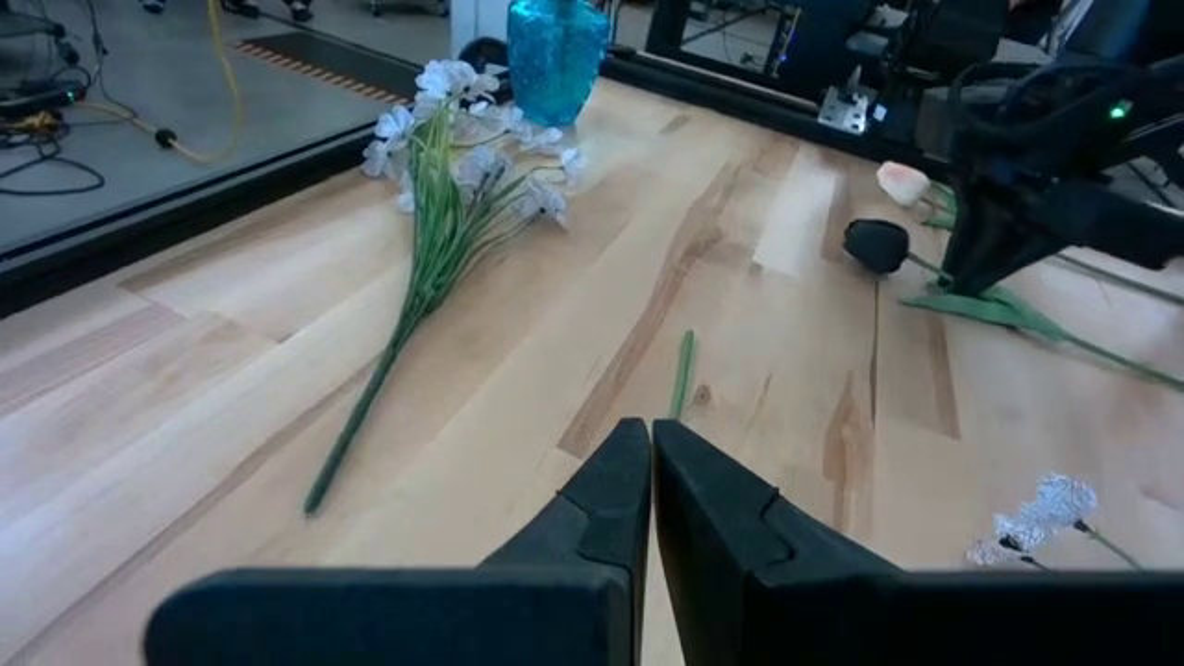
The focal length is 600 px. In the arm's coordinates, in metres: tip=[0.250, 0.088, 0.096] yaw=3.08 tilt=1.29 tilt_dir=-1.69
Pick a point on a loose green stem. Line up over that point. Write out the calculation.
Loose green stem: at (683, 370)
Spot straight below the gripper: below the picture
Gap right in the picture ≈ 0.052 m
Gap up in the picture ≈ 0.158 m
Picture right, in the arm's axes = (cos(yaw), sin(yaw)) = (cos(3.08), sin(3.08)) = (-0.998, 0.062)
Picture up, in the arm's axes = (-sin(yaw), cos(yaw)) = (-0.062, -0.998)
Move = gap right × picture right + gap up × picture up = 0.052 × (-0.998, 0.062) + 0.158 × (-0.062, -0.998) = (-0.062, -0.154) m
Goal = tip + move = (0.250, 0.088) + (-0.062, -0.154) = (0.188, -0.066) m
Length of the move = √((-0.062)² + (-0.154)²) = 0.166 m
Already lined up (within 0.02 m)? 0.166 ≥ 0.02, so no
